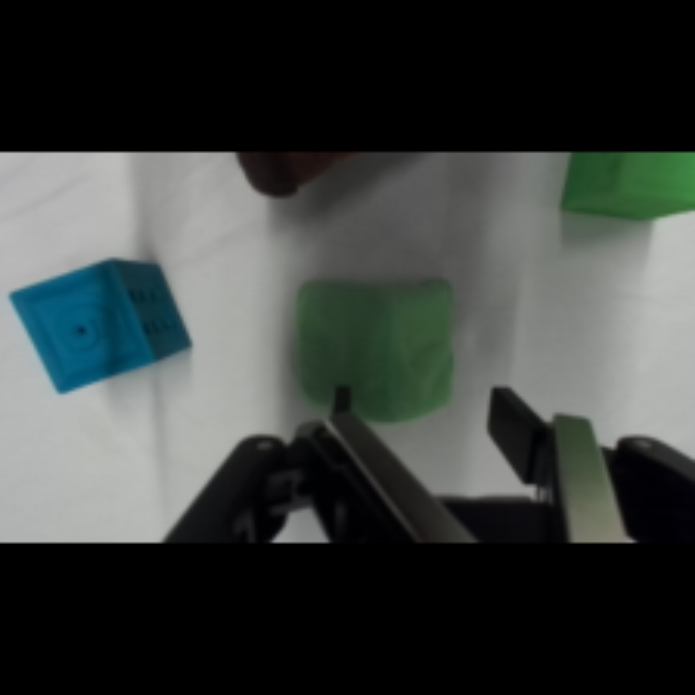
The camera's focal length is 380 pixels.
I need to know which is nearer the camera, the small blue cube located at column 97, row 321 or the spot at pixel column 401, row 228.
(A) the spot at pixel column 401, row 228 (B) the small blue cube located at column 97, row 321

(B) the small blue cube located at column 97, row 321

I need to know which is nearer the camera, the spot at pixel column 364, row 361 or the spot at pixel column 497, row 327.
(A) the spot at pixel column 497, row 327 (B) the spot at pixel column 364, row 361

(B) the spot at pixel column 364, row 361

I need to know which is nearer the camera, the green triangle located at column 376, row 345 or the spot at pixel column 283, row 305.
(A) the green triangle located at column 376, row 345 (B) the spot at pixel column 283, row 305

(A) the green triangle located at column 376, row 345

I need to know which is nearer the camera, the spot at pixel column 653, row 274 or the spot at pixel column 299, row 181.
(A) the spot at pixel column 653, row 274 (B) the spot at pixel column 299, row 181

(B) the spot at pixel column 299, row 181

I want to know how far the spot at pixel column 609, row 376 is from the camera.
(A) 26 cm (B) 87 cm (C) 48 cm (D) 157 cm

(A) 26 cm

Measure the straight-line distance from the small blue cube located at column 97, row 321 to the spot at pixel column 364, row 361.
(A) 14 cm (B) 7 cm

(A) 14 cm

